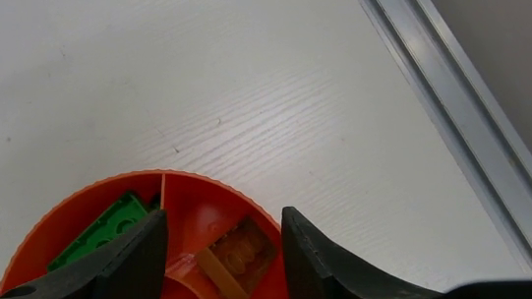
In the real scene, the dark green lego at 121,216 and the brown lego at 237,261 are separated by 2.6 in, point to point.
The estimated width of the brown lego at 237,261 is 1.4 in.
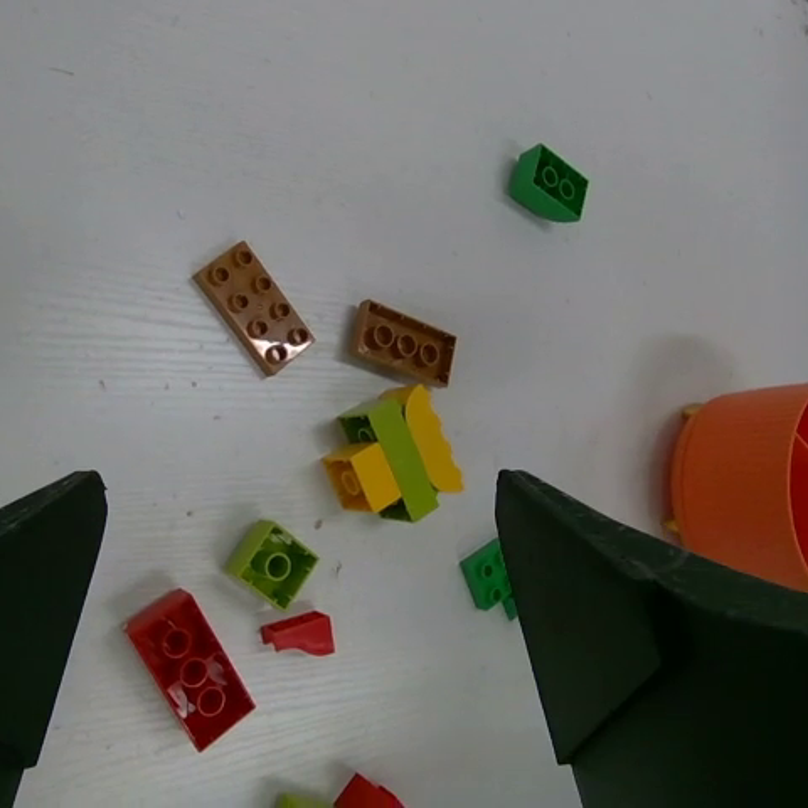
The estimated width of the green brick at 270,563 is 1.4 in.
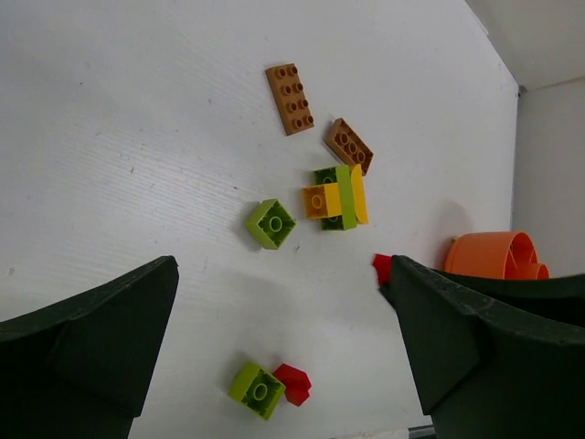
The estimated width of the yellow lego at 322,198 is 1.4 in.
